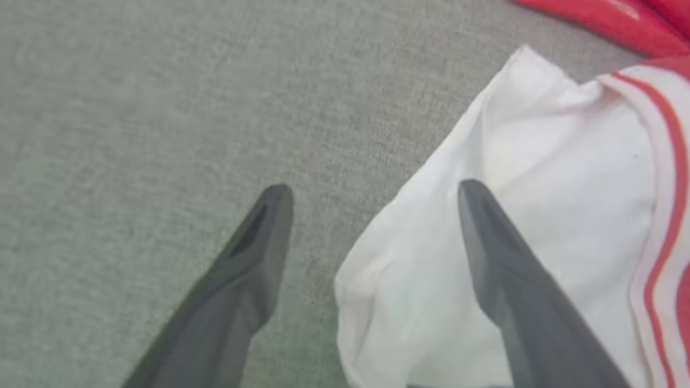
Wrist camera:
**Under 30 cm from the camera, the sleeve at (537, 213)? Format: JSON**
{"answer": true}

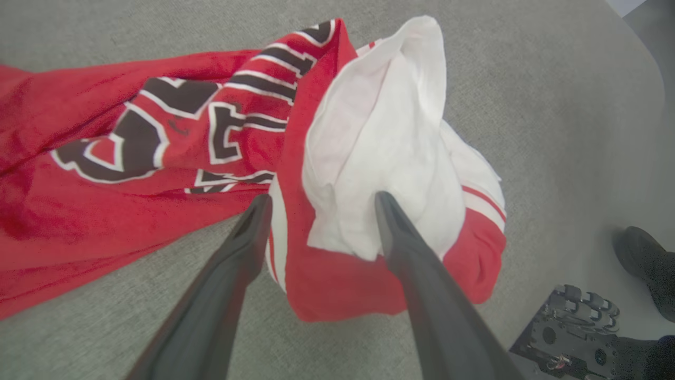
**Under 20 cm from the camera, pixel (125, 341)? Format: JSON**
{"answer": true}

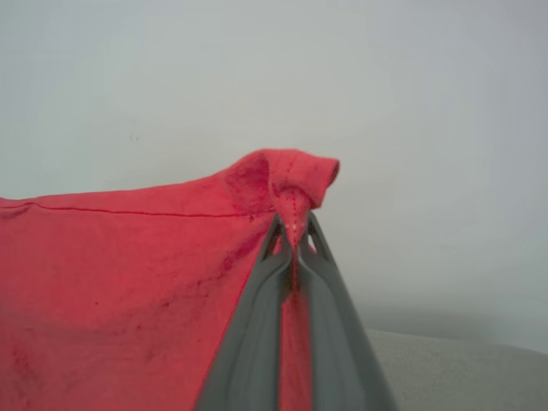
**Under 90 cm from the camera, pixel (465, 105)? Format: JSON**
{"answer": true}

